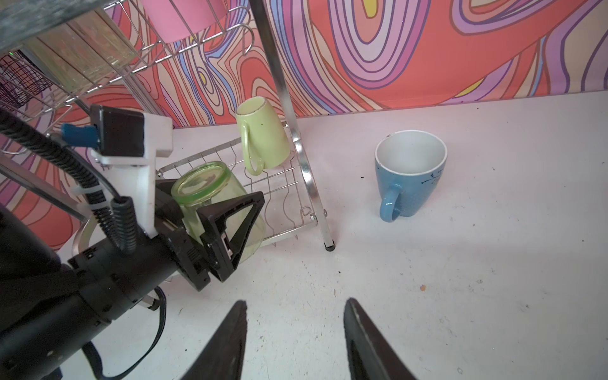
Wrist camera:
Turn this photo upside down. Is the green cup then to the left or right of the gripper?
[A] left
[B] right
[B]
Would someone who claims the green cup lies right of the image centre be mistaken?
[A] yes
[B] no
[A]
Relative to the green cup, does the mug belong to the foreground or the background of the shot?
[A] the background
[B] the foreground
[A]
